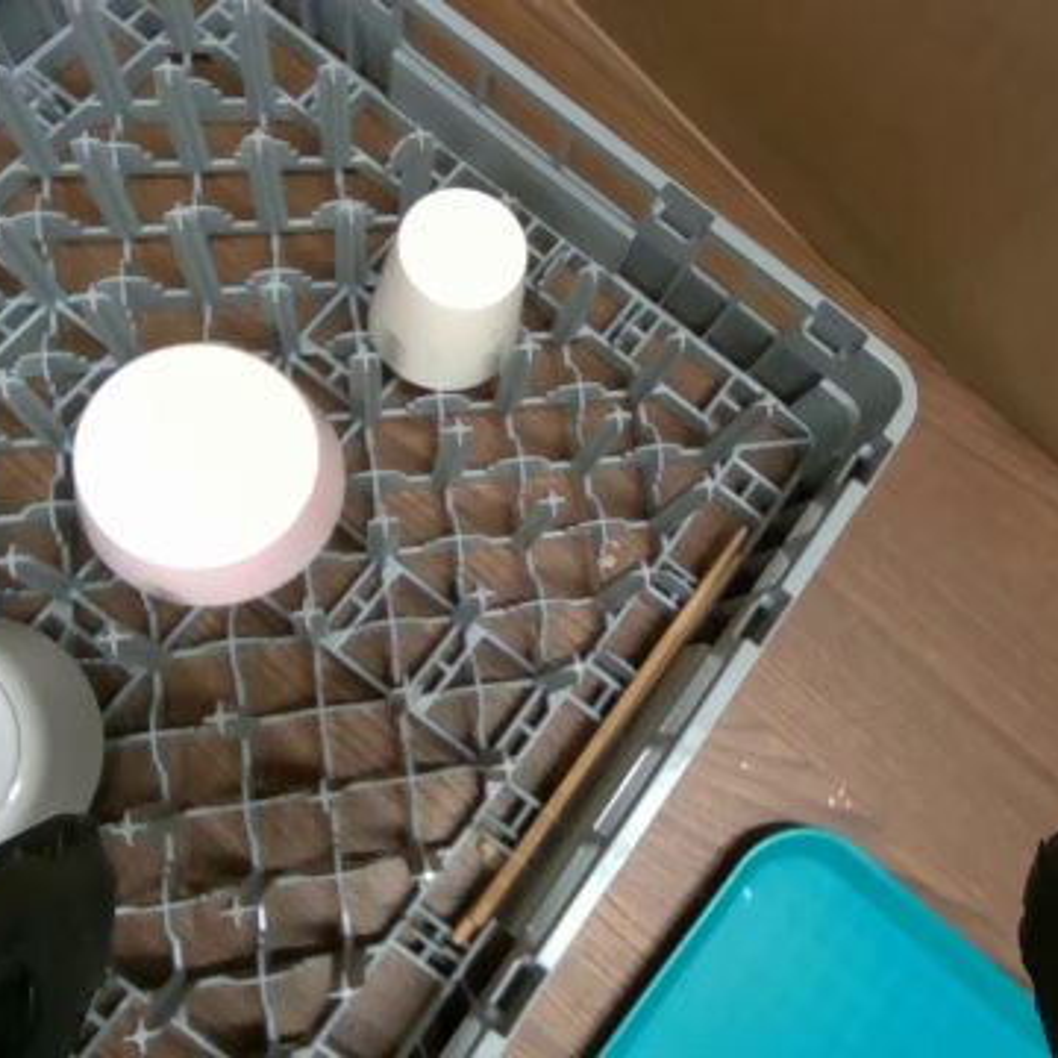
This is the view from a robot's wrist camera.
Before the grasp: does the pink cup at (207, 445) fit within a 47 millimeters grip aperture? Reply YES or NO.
NO

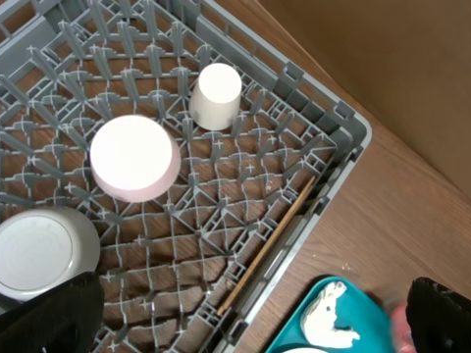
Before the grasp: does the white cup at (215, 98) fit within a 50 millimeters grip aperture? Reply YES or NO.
NO

